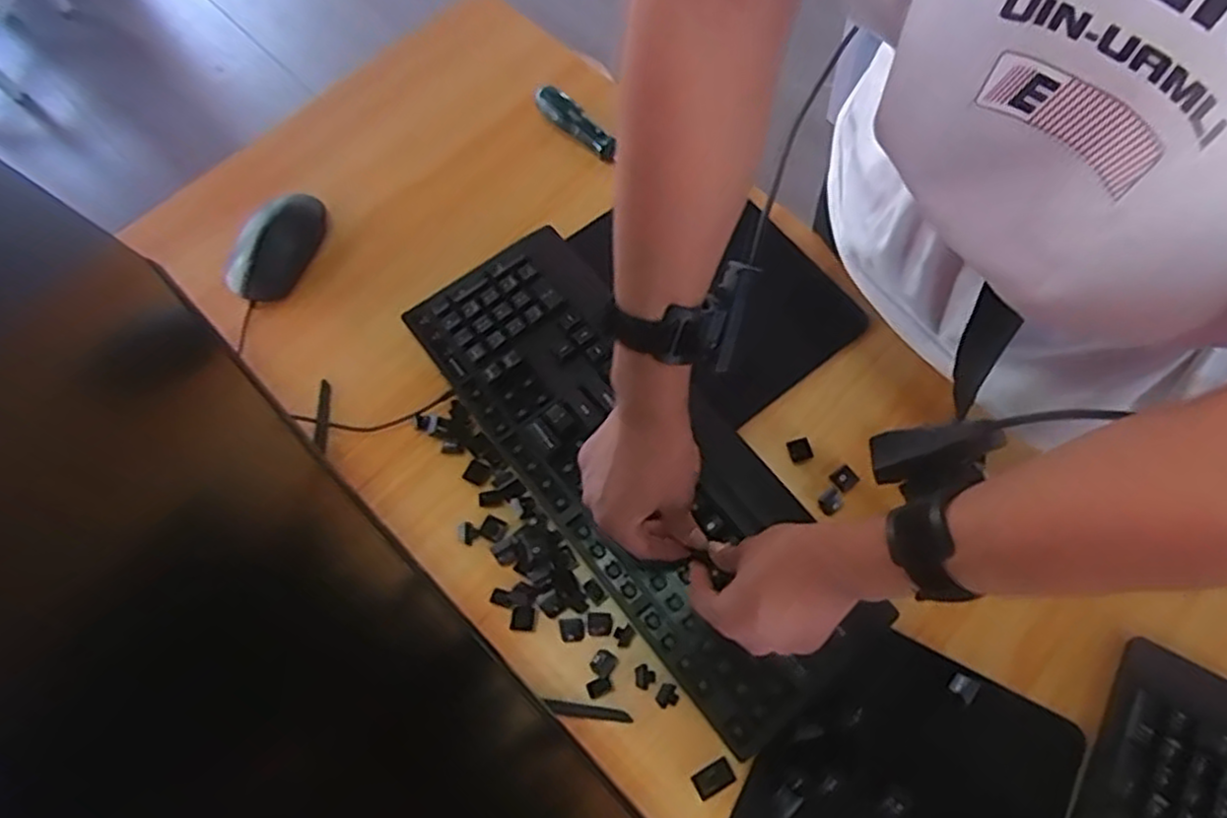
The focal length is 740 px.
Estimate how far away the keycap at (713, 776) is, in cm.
50.4
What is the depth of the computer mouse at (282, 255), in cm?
66.1
